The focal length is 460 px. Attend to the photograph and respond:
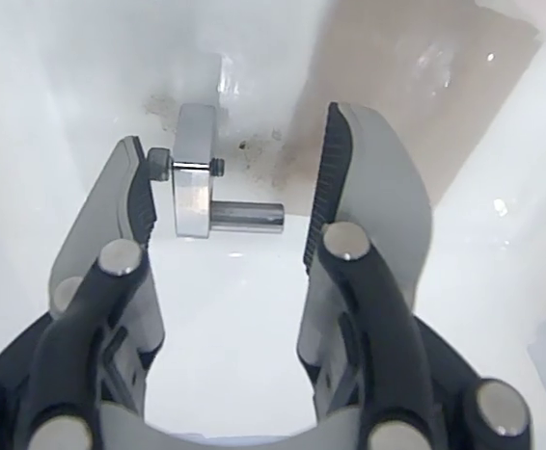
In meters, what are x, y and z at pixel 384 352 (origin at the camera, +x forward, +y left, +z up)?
(0.076, -0.017, -0.019)

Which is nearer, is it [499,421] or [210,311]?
[499,421]

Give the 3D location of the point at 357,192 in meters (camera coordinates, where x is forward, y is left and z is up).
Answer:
(0.102, -0.019, 0.007)

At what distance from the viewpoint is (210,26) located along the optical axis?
110 mm

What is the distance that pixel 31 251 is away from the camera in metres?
0.181

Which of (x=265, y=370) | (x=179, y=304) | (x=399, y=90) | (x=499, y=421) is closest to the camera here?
(x=499, y=421)

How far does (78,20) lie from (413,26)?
8.5 centimetres

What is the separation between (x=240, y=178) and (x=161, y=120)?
0.036 meters

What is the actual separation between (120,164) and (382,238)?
2.42 inches

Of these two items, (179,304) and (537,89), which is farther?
(179,304)

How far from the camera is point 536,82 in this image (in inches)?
5.38

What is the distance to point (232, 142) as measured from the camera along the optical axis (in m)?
0.143

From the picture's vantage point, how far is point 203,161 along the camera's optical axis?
116 millimetres

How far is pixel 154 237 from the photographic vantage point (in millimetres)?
183

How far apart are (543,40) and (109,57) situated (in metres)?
0.117

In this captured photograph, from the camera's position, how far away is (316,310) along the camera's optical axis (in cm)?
9.1

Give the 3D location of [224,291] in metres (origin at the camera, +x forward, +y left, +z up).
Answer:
(0.221, 0.020, -0.030)

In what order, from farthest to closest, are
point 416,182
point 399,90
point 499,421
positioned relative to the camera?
point 399,90
point 416,182
point 499,421

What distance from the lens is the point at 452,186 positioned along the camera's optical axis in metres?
0.172

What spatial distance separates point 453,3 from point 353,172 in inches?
2.06

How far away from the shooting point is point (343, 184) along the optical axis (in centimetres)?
10.3

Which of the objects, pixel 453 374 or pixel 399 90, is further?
pixel 399 90

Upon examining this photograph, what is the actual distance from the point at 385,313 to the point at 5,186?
131 mm
